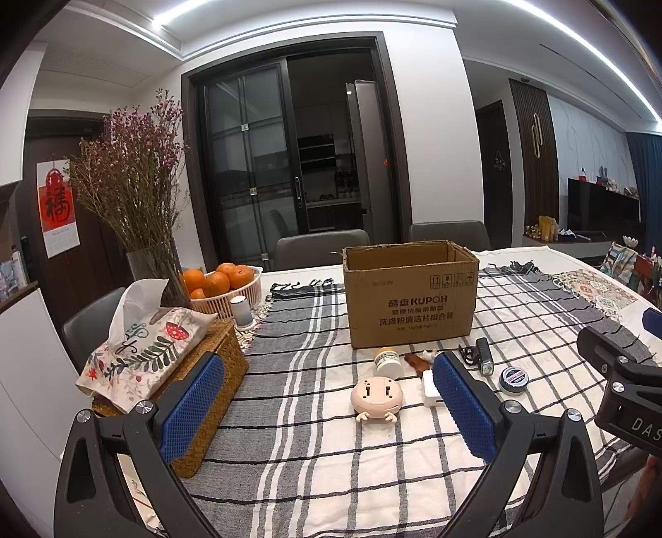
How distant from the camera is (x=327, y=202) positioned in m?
3.529

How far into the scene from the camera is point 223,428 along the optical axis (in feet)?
0.966

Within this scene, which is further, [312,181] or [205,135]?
[312,181]

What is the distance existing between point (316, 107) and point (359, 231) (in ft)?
10.728

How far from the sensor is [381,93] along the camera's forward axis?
1418 millimetres

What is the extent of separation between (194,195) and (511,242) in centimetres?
351.5

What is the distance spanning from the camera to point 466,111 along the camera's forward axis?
4.318ft

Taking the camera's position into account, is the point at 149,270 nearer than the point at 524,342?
No

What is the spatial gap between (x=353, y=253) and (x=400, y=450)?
38.0 centimetres

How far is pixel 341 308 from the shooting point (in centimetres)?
60.4

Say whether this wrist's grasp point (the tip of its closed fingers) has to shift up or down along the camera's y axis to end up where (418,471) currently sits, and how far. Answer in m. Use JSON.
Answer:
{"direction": "down", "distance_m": 0.174}

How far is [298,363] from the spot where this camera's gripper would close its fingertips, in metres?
0.320

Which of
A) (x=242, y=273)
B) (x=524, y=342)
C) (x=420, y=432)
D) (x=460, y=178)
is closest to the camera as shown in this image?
(x=420, y=432)

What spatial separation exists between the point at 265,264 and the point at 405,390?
172.3 cm

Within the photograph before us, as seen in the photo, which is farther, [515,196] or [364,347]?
[515,196]

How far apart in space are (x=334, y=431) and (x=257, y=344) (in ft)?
0.865

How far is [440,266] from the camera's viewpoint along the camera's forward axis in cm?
37.1

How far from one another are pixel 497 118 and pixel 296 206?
9.645ft

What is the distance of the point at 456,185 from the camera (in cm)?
152.5

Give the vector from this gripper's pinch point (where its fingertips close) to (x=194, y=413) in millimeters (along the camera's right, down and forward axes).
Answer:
(-51, 16, -52)

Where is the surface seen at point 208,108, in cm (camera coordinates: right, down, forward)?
(-92.6, -133.8, 146.9)

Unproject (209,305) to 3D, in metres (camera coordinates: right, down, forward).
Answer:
(-0.292, 0.060, 0.578)

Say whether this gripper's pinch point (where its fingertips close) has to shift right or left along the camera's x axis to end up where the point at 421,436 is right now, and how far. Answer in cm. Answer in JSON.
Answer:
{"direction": "right", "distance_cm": 11.5}

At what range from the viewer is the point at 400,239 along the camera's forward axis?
1.762 meters

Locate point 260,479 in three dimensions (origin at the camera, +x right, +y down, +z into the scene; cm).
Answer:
(-7.8, 22.8, 22.1)

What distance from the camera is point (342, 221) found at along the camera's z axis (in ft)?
11.769

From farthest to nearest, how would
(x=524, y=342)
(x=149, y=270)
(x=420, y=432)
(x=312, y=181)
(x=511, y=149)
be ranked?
(x=312, y=181), (x=511, y=149), (x=149, y=270), (x=524, y=342), (x=420, y=432)
